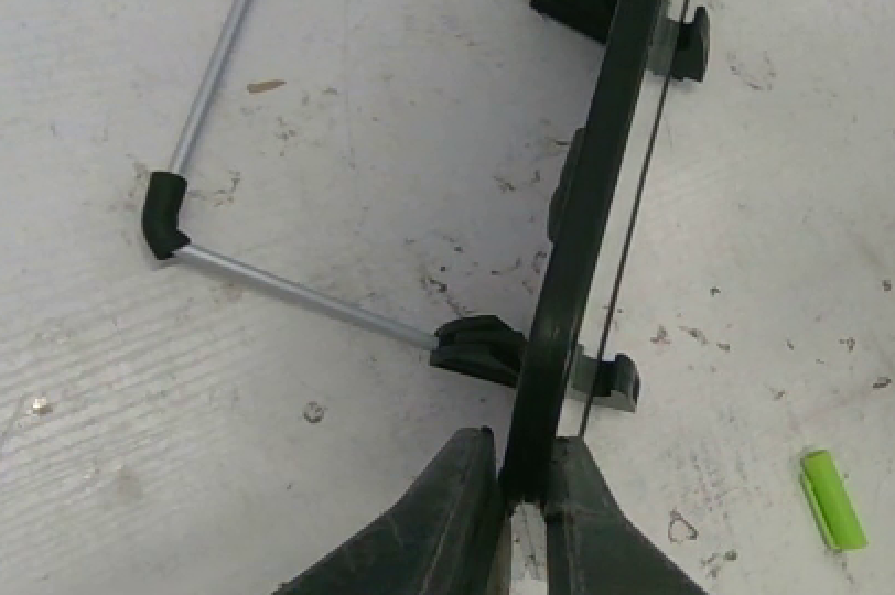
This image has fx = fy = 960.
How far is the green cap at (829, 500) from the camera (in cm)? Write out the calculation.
Real size ≈ 4.2 cm
Endpoints: (810, 452), (849, 550)
Size in the image = √((849 − 810)² + (550 − 452)²) = 105 px
Distance = focal length × real size ÷ size in the image = 960 × 4.2 ÷ 105 = 38.4 cm
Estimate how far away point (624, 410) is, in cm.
35.5
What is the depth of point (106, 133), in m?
0.29
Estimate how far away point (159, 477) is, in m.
0.28
